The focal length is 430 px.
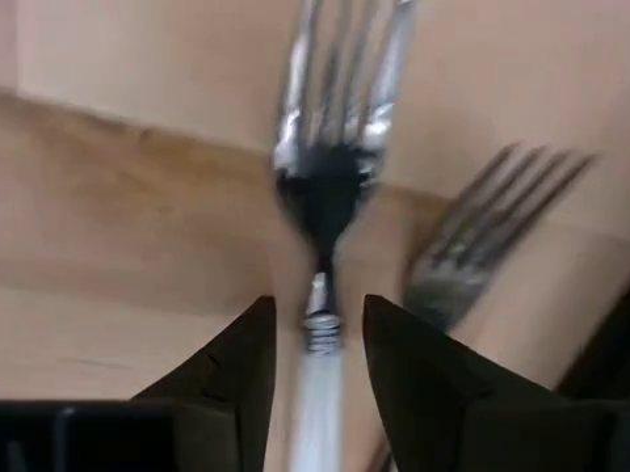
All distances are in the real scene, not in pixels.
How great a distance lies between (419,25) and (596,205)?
2.64 inches

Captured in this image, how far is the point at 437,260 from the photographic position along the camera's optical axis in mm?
107

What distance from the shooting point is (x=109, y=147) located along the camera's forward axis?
0.085 meters

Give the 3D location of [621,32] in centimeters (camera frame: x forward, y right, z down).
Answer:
(9.4, 6.4, -4.3)

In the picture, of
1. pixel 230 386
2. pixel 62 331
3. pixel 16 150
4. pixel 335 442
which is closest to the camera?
pixel 230 386

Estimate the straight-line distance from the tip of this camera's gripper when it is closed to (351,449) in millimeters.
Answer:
62

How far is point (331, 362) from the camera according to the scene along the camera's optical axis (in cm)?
11.6

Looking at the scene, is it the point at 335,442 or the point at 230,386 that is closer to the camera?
the point at 230,386

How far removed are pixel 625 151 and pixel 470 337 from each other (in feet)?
0.201

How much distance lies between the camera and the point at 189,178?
0.091 meters

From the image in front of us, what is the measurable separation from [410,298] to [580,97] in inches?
2.35

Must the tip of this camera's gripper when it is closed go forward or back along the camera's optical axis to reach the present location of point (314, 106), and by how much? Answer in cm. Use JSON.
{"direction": "back", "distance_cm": 2.3}

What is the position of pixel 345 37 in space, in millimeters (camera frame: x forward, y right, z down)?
(82, 6, -38)

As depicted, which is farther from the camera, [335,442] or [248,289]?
[335,442]

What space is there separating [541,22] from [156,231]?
0.093m

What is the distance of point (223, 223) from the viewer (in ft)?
0.320

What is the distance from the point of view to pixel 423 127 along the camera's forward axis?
0.094 meters

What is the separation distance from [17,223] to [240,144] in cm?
5.2

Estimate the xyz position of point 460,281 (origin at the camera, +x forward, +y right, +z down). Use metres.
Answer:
(0.110, 0.036, 0.011)

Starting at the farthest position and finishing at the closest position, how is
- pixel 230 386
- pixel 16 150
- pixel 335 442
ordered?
1. pixel 335 442
2. pixel 16 150
3. pixel 230 386

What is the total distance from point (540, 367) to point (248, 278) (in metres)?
0.098

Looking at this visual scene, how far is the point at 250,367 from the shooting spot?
2.63 inches

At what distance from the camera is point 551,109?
0.325 ft

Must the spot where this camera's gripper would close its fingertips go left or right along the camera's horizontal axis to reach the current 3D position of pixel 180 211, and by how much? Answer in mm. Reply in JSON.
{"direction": "left", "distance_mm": 33}

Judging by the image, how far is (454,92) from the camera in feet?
0.304

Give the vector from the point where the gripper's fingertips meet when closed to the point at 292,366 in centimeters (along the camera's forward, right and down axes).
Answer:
(1.1, -0.9, 1.8)
